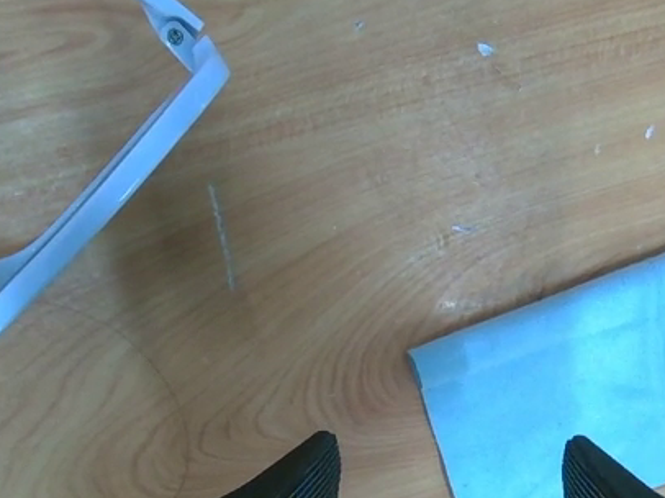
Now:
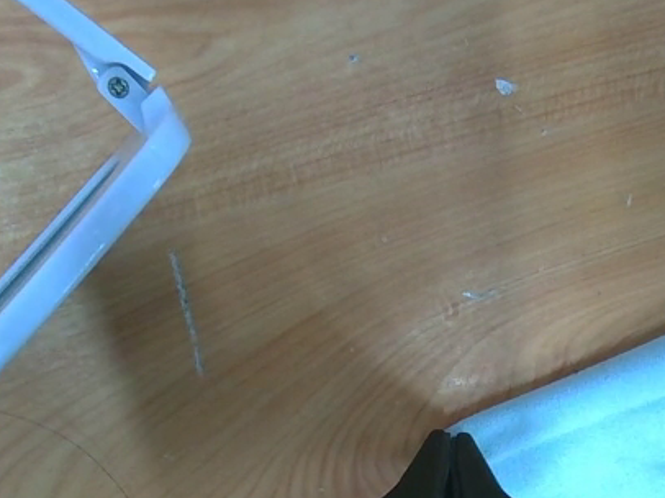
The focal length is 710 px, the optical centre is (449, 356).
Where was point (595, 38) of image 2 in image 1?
[563, 9]
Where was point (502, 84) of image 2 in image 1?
[483, 47]
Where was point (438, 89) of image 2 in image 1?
[429, 51]
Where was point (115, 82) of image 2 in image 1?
[173, 33]
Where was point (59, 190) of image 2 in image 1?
[122, 130]
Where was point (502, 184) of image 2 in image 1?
[484, 133]
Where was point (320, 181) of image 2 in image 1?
[331, 127]
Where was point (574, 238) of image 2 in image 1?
[548, 181]
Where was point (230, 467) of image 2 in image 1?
[256, 371]
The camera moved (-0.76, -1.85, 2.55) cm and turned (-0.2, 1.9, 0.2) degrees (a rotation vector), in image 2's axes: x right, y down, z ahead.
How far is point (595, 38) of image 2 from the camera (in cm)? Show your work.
Match in image 1: (563, 9)
Lens distortion: small
Without the rotation = (563, 9) rotated by (0.2, -1.9, -0.2) degrees = (538, 7)
Disparity in x = 538 - 595 = -57 px
Pixels from centre = 538 - 449 = 89 px
Depth = (focal length * move right - pixels from centre * move ahead) / disparity = (710 * (-0.76) - 89 * 2.55) / (-57) = (-539.6 - 226.95) / (-57) = -766.55 / (-57) = 13.4 cm
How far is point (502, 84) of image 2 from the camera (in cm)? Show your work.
Match in image 1: (483, 47)
Lens distortion: small
Without the rotation = (483, 47) rotated by (0.2, -1.9, -0.2) degrees = (458, 44)
Disparity in x = 458 - 502 = -44 px
Pixels from centre = 458 - 449 = 9 px
Depth = (focal length * move right - pixels from centre * move ahead) / disparity = (710 * (-0.76) - 9 * 2.55) / (-44) = (-539.6 - 22.95) / (-44) = -562.55 / (-44) = 12.8 cm
